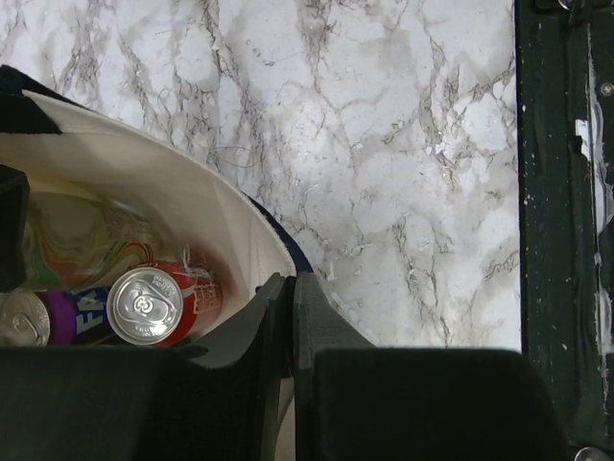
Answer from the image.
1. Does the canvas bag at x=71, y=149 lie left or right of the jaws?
left
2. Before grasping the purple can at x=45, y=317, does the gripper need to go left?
yes
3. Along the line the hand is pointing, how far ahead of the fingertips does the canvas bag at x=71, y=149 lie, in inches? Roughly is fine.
3 inches
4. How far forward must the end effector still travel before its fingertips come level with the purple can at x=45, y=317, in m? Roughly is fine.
0.05 meters
